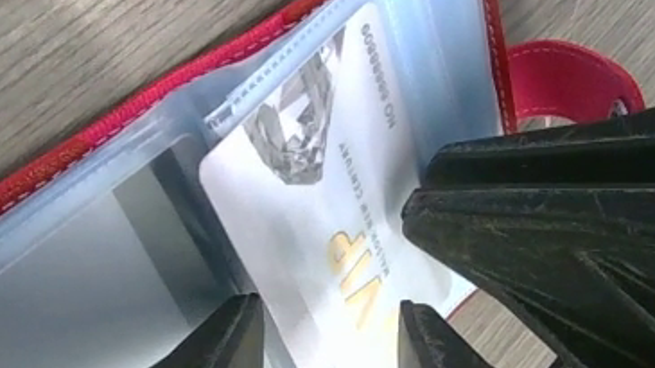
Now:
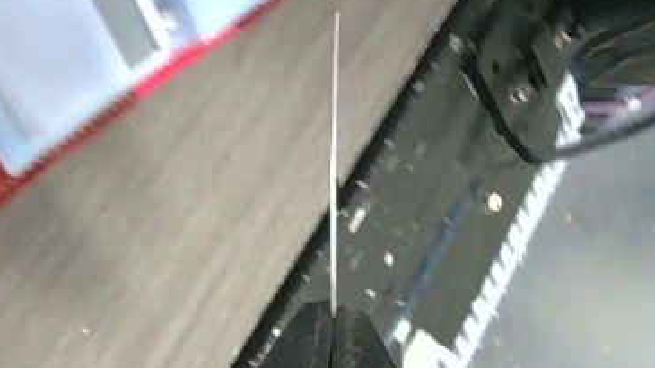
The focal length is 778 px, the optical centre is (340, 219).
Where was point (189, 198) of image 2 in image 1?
out of view
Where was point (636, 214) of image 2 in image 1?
out of view
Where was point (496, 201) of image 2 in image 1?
out of view
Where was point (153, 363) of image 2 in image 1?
out of view
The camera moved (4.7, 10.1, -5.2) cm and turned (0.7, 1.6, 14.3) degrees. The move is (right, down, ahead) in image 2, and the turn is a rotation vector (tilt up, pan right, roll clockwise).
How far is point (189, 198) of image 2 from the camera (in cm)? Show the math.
Match in image 1: out of view, so can't triangulate
Estimated depth: about 25.2 cm
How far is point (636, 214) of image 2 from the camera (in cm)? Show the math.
Match in image 1: out of view, so can't triangulate
Estimated depth: about 52.6 cm
